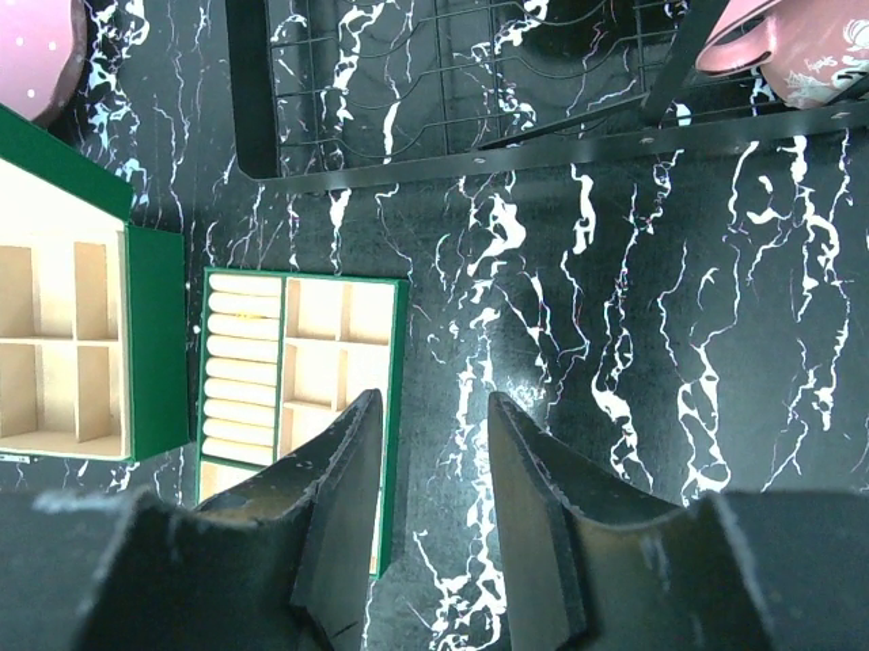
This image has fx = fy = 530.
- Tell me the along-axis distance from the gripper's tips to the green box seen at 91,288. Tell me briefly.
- Around 8.8 inches to go.
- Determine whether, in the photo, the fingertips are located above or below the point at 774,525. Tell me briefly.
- The fingertips appear above the point at 774,525 in the photo.
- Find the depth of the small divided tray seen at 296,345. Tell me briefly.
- Somewhere near 15.5 inches.
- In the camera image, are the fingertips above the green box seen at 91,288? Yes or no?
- No.
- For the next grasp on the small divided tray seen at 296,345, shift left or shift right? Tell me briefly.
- Confirmed: left.
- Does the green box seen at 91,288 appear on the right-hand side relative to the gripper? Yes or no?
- no
